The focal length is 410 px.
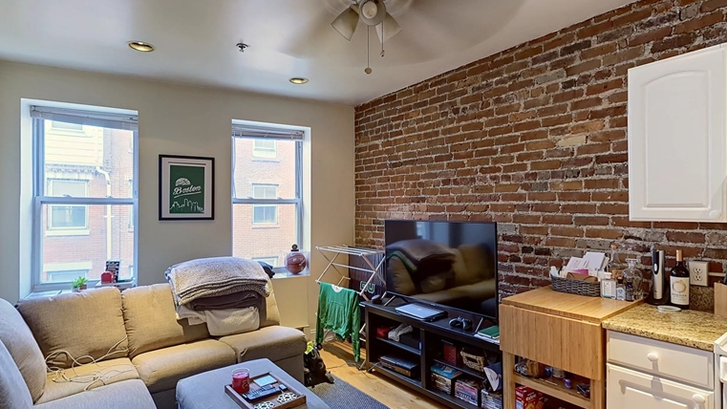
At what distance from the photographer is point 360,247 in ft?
13.8

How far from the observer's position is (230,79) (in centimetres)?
345

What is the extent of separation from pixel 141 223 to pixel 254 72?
1574 millimetres

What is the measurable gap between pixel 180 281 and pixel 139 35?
5.57 ft

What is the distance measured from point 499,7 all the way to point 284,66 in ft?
5.35

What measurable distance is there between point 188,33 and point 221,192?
5.13ft

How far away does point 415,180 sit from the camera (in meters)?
3.65

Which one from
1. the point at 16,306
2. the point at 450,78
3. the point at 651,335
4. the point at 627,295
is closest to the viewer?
the point at 651,335

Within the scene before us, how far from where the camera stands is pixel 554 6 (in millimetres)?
2209

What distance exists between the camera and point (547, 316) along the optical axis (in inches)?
79.0

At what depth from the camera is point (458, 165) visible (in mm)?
3215

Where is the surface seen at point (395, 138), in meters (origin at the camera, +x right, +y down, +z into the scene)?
(0.31, -0.63, 3.89)

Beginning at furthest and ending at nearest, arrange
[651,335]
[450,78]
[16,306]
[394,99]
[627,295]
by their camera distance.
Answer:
1. [394,99]
2. [450,78]
3. [16,306]
4. [627,295]
5. [651,335]

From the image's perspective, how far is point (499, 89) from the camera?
2886 millimetres

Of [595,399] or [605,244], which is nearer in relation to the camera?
[595,399]

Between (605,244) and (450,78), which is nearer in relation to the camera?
(605,244)

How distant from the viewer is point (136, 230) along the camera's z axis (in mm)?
3408

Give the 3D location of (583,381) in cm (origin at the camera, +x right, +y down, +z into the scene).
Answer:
(112, 91, 205)

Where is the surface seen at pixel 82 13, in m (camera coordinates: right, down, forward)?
(-1.54, -1.04, 2.23)

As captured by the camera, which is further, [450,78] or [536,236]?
[450,78]

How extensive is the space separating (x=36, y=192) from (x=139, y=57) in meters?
1.41

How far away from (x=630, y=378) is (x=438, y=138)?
217cm

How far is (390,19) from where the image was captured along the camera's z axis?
5.85ft
